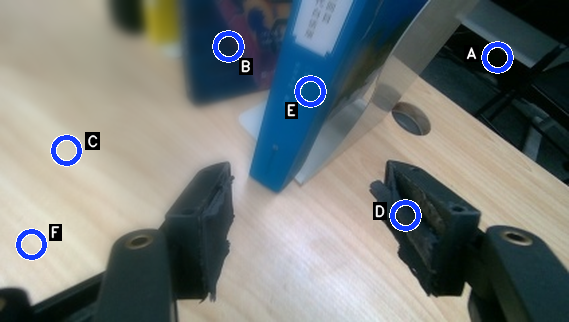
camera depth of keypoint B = 23.3 centimetres.
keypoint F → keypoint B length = 18.5 centimetres.
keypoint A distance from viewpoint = 173.0 centimetres.
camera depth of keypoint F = 16.4 centimetres.
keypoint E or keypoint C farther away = Keypoint C.
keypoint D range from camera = 8.6 centimetres.
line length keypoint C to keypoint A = 218.0 centimetres.
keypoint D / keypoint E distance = 8.3 centimetres.
